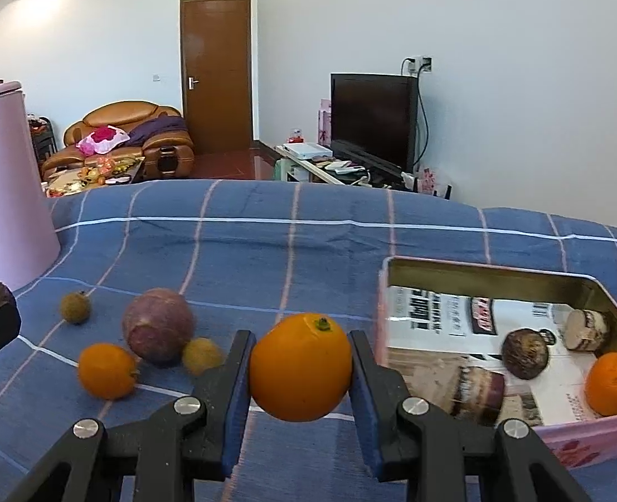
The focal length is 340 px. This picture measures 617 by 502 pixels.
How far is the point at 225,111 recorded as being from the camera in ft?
13.024

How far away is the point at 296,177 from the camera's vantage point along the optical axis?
224.5 centimetres

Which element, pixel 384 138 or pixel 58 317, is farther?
pixel 384 138

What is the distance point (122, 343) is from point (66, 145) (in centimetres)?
395.6

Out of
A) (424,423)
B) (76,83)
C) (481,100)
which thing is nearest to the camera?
(424,423)

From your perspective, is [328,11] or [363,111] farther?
[328,11]

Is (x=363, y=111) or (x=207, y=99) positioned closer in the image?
(x=363, y=111)

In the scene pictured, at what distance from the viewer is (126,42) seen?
3.081 meters

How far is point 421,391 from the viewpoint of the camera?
19.3cm

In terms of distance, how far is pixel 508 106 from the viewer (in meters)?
1.054

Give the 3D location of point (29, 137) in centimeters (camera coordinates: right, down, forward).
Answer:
(-30.8, -12.7, 27.1)

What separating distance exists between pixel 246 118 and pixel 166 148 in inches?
59.78

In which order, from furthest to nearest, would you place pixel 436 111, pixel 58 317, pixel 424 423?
pixel 436 111 > pixel 58 317 > pixel 424 423

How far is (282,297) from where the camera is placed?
278mm

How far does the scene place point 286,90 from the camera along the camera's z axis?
3.094m

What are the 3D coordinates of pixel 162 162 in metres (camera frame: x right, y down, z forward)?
(-1.357, -0.832, 2.921)

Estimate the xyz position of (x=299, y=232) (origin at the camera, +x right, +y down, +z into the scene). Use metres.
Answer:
(-0.008, -0.016, 0.305)

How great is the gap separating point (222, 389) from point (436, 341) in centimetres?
19.3

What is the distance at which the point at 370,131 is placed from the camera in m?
1.705

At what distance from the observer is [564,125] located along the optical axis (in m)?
0.851

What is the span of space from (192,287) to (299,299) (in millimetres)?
95

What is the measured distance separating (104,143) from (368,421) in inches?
137.21

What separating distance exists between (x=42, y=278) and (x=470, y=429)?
400mm
